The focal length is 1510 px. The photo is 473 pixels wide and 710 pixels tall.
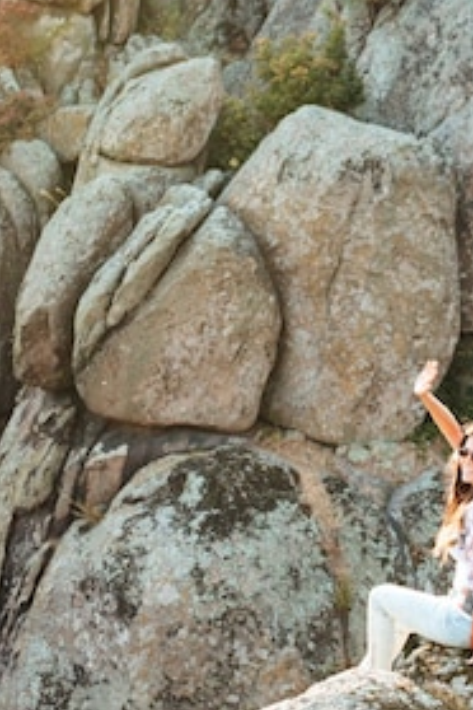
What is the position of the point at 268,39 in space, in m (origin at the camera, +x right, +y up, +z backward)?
(0.55, 5.27, -25.81)

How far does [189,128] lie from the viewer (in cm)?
2426

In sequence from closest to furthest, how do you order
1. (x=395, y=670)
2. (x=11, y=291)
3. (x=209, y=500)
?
1. (x=395, y=670)
2. (x=209, y=500)
3. (x=11, y=291)

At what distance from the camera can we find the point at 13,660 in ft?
71.9

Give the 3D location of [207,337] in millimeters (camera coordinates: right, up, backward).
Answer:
(-422, 254, -22291)

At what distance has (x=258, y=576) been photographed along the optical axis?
21039mm

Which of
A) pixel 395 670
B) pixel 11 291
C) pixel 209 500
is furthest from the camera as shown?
pixel 11 291

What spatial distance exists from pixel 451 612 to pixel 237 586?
12.5 m

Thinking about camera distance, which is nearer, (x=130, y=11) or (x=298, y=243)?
(x=298, y=243)

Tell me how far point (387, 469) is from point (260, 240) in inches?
154

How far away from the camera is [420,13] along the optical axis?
81.2ft

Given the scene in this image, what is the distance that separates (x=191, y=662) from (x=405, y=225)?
7040 millimetres

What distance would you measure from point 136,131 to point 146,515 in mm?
6368

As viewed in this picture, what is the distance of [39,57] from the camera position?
27474 mm

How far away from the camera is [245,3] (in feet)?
95.6

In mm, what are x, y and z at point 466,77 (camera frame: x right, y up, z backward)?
(3546, 4255, -23368)

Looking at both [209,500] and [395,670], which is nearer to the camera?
[395,670]

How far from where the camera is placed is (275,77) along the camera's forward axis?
2479 cm

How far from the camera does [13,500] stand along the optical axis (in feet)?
76.0

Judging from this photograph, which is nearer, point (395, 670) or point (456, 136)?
point (395, 670)

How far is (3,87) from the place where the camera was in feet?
88.2

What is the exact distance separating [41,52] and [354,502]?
10.7m

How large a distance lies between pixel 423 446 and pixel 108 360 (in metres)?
4.84
